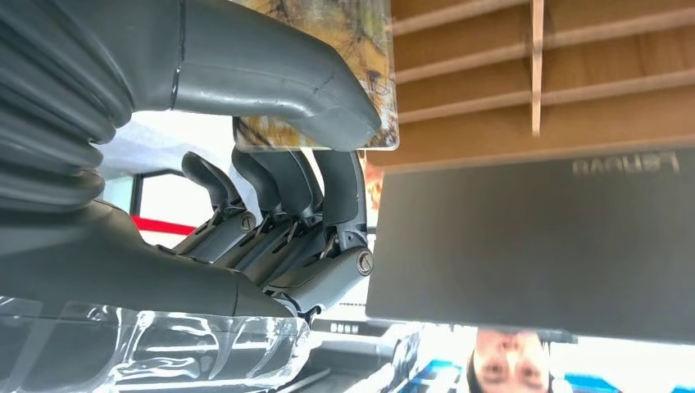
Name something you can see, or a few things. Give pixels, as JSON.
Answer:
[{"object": "card", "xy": [374, 51]}]

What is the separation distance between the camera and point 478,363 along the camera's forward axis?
714mm

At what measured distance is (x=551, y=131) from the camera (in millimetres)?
178

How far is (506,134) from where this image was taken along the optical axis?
0.186 meters

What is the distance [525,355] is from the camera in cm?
67.3

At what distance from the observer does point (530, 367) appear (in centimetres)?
66.4
